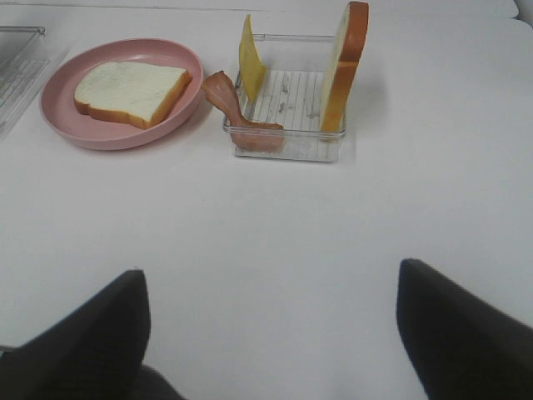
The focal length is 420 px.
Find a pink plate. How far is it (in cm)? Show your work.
Position in the image: (87, 132)
Edge pixels: (42, 114), (202, 74)
Size in pixels = sqrt((202 - 42)^2 + (114 - 74)^2) = 165 px
True size: about 19.9 cm
Depth = focal length * true size / size in pixels = 420 * 19.9 / 165 = 50.7 cm
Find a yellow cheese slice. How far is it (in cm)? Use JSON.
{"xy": [252, 68], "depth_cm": 53.8}
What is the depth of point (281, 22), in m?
0.664
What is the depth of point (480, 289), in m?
0.364
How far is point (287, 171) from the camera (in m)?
0.465
